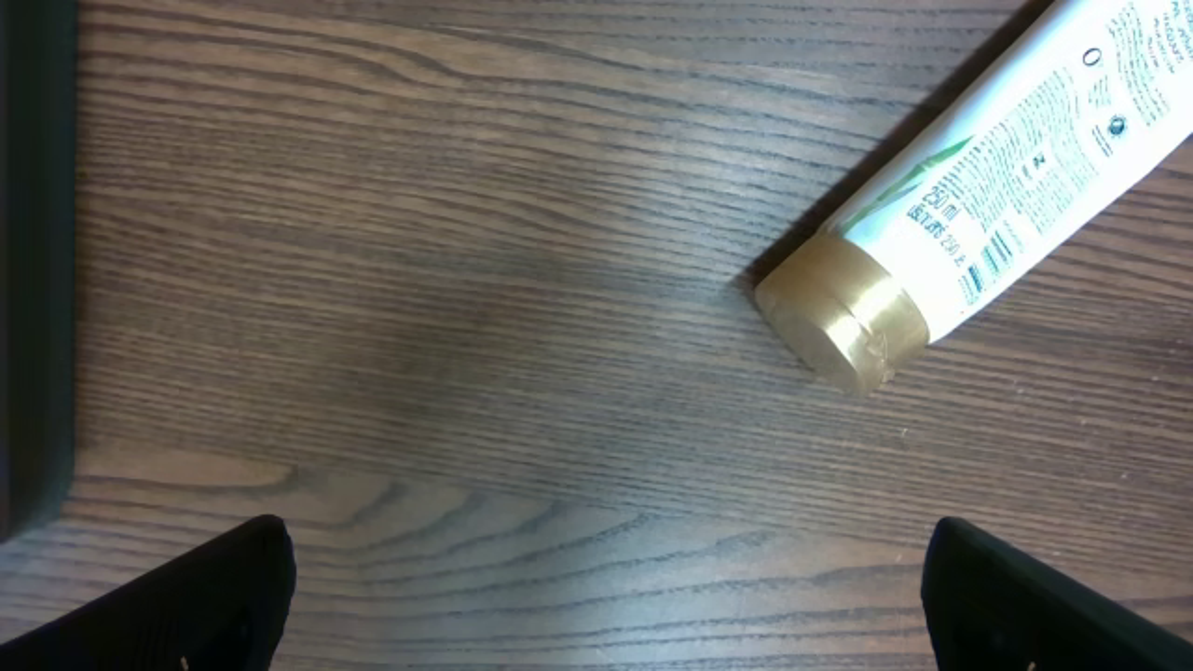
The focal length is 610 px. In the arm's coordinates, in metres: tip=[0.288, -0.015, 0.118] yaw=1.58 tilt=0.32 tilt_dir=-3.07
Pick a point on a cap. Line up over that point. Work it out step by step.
Cap: pixel (839, 308)
Going straight down, the gripper lands at: (604, 381)
Error right in the picture ~ 0.066 m
Error up in the picture ~ 0.032 m
Picture right, in the arm's axes = (cos(yaw), sin(yaw)) = (cos(1.58), sin(1.58)) = (-0.009, 1.000)
Picture up, in the arm's axes = (-sin(yaw), cos(yaw)) = (-1.000, -0.009)
Move = error right * picture right + error up * picture up = 0.066 * (-0.009, 1.000) + 0.032 * (-1.000, -0.009) = (-0.033, 0.066) m
New position = tip + move = (0.288, -0.015) + (-0.033, 0.066) = (0.255, 0.051) m
Distance to move = sqrt((-0.033)**2 + 0.066**2) = 0.074 m
Lined up before the move (within 0.02 m)? 0.074 >= 0.02, so no
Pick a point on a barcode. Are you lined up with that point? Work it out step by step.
Barcode: pixel (983, 273)
Going straight down, the gripper lands at: (604, 381)
Error right in the picture ~ 0.108 m
Error up in the picture ~ 0.043 m
Picture right, in the arm's axes = (cos(yaw), sin(yaw)) = (cos(1.58), sin(1.58)) = (-0.009, 1.000)
Picture up, in the arm's axes = (-sin(yaw), cos(yaw)) = (-1.000, -0.009)
Move = error right * picture right + error up * picture up = 0.108 * (-0.009, 1.000) + 0.043 * (-1.000, -0.009) = (-0.044, 0.108) m
New position = tip + move = (0.288, -0.015) + (-0.044, 0.108) = (0.244, 0.093) m
Distance to move = sqrt((-0.044)**2 + 0.108**2) = 0.117 m
Lined up (within 0.02 m)? 0.117 >= 0.02, so no
